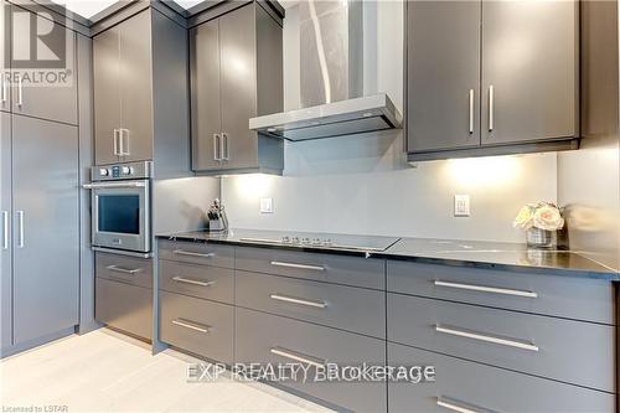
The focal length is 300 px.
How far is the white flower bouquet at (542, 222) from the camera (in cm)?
150.2
